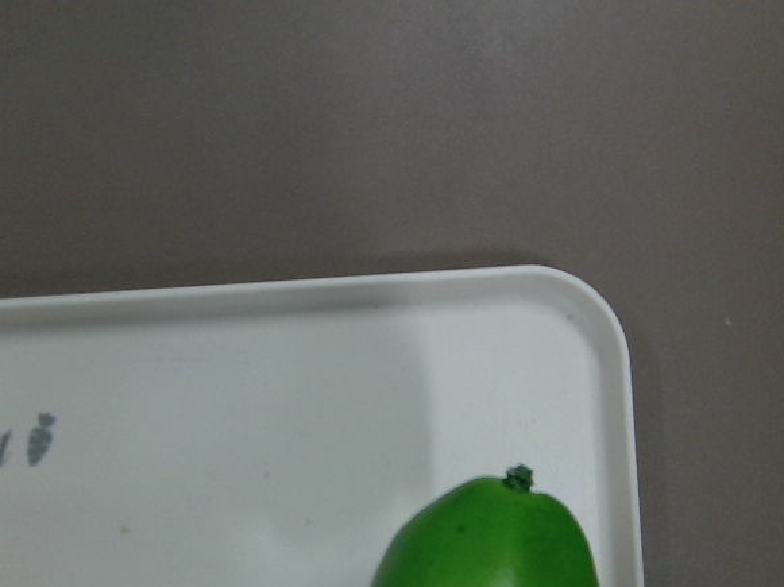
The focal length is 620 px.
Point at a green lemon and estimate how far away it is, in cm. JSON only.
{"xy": [489, 570], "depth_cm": 13.4}
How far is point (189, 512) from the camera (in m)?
0.21
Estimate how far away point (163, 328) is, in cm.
20.7
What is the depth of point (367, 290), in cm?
20.7
